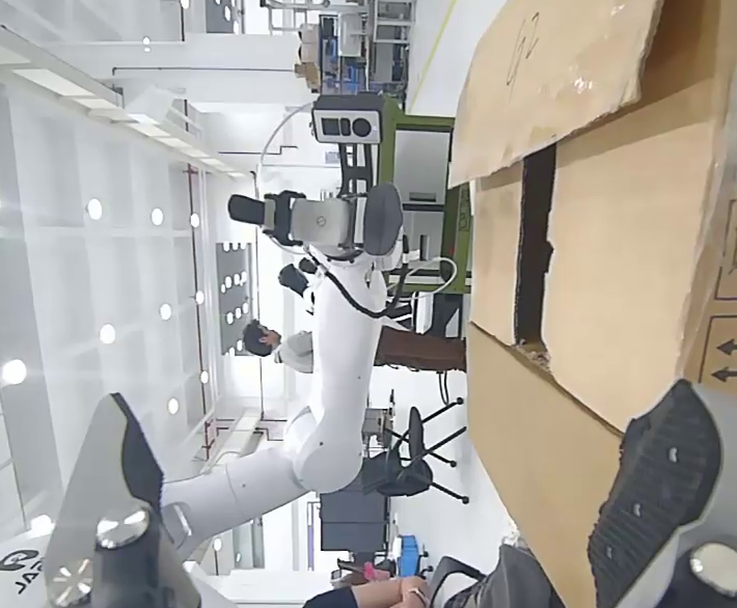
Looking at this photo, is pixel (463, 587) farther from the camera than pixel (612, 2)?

Yes

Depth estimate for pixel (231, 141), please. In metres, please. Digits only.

7.33

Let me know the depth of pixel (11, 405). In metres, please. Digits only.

4.71

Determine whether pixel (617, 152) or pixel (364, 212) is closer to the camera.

pixel (617, 152)

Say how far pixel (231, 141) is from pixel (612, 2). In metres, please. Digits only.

7.73

